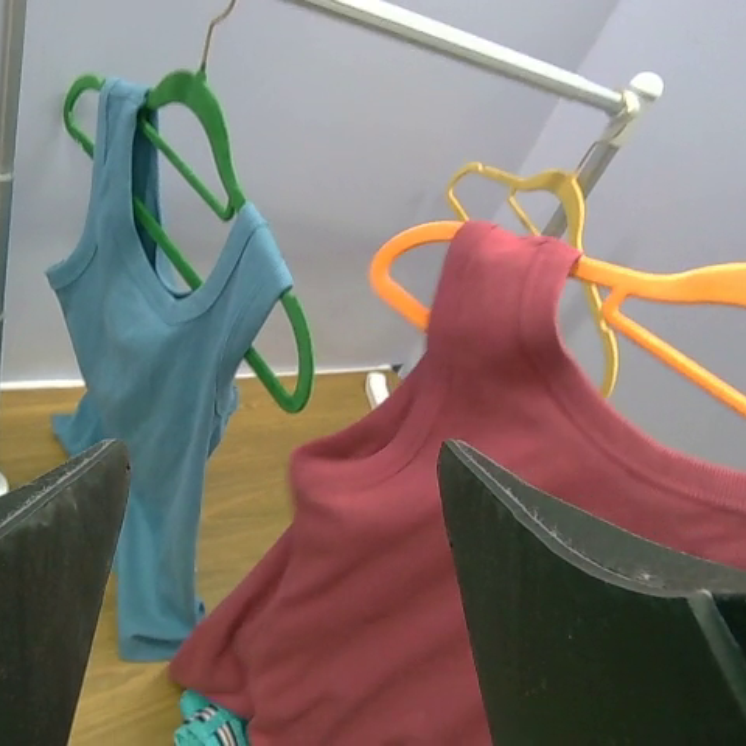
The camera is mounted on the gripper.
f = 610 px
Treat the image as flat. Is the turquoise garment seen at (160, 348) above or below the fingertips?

above

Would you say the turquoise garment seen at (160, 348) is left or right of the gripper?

left

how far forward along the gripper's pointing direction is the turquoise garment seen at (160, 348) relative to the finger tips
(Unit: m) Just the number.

0.258

